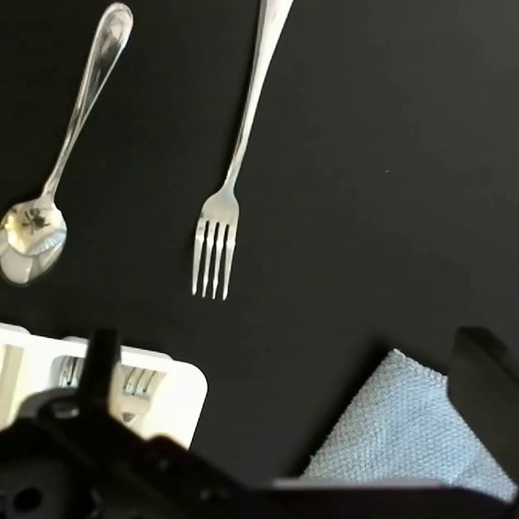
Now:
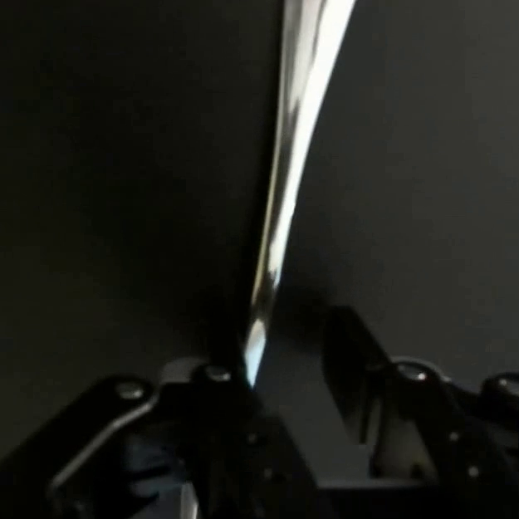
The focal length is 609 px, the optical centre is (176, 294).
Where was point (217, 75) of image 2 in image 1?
[232, 43]
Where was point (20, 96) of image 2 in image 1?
[146, 55]
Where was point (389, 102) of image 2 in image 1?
[309, 54]
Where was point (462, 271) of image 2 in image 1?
[346, 135]
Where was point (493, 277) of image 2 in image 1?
[361, 138]
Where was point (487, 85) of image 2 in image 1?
[352, 45]
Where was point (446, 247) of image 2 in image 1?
[338, 123]
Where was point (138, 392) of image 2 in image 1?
on the gripper
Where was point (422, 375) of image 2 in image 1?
on the gripper
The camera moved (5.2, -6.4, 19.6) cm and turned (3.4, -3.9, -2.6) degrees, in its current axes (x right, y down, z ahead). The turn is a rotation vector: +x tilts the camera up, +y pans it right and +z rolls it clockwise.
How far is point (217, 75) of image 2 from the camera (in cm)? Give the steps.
Match in image 1: (232, 43)
Lens distortion: small
Without the rotation = (232, 43) rotated by (-3.4, 3.9, 2.6) degrees = (283, 86)
Shift in x = 283 − 217 = 66 px
Pixels from centre = 283 − 176 = 107 px
Depth = (focal length × move right − pixels from centre × move ahead) / shift = (609 × 5.2 − 107 × 19.6) / 66 = (3166.8 − 2097.2) / 66 = 1069.6 / 66 = 16.2 cm
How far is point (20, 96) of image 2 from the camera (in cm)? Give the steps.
Match in image 1: (146, 55)
Lens distortion: small
Without the rotation = (146, 55) rotated by (-3.4, 3.9, 2.6) degrees = (198, 96)
Shift in x = 198 − 20 = 178 px
Pixels from centre = 198 − 176 = 22 px
Depth = (focal length × move right − pixels from centre × move ahead) / shift = (609 × 5.2 − 22 × 19.6) / 178 = (3166.8 − 431.2) / 178 = 2735.6 / 178 = 15.4 cm
